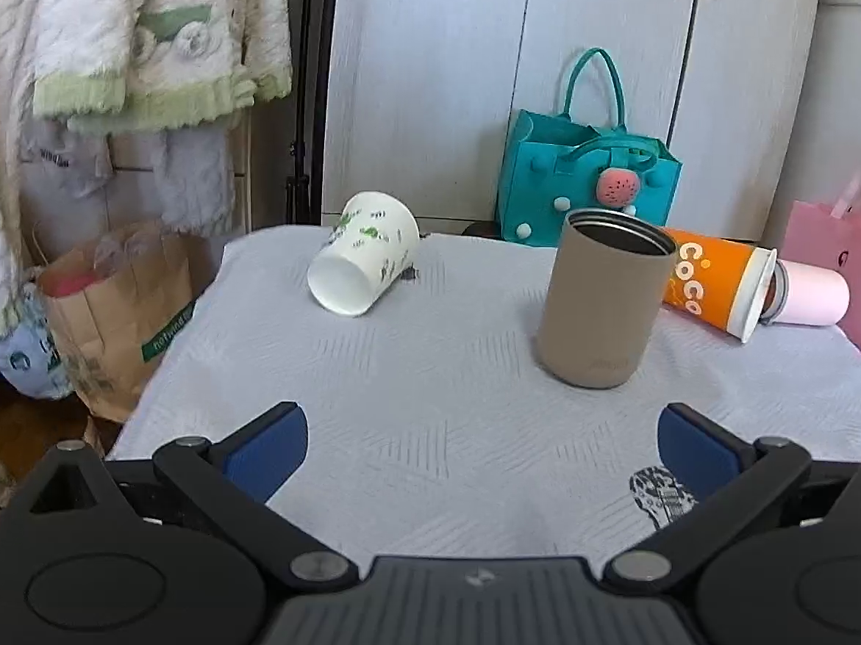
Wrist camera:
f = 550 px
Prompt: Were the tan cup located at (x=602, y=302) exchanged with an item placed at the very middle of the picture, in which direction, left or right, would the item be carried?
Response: right

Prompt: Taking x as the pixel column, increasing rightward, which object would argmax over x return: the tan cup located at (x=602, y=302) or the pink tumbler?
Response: the pink tumbler

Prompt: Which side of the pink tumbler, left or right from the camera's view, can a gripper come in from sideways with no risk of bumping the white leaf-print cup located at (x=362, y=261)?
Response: right

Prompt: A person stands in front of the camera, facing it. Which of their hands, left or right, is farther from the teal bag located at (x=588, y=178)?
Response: right

